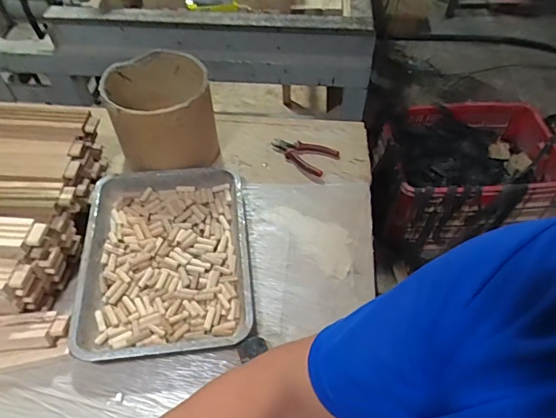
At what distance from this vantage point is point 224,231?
0.874 meters

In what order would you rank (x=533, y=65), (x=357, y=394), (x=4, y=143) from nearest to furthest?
(x=357, y=394) < (x=4, y=143) < (x=533, y=65)

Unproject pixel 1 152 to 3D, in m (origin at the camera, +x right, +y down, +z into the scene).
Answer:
(-0.528, -0.108, 0.851)

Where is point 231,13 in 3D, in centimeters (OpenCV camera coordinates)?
(-13.1, -54.5, 123.9)

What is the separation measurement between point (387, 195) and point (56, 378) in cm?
114.8

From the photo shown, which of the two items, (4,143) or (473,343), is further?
(4,143)

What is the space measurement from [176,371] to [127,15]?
40.03 inches

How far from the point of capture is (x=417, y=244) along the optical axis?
1700 millimetres

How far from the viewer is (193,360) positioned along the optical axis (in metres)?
0.727

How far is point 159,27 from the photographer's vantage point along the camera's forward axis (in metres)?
1.293

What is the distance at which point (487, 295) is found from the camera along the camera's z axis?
0.250 metres

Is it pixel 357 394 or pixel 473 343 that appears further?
pixel 357 394

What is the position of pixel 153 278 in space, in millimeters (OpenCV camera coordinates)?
(-226, 126, 804)

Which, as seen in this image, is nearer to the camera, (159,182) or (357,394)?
(357,394)

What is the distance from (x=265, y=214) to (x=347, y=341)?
59.7 cm

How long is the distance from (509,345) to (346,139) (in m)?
0.842

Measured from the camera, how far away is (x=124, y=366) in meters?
0.723

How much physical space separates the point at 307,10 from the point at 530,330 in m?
1.266

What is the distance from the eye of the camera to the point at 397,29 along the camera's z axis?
2.600 metres

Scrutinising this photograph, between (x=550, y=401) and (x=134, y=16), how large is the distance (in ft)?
4.382

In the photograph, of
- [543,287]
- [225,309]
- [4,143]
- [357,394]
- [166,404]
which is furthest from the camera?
[4,143]

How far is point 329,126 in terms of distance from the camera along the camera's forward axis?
1062 mm

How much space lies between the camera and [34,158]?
842 mm
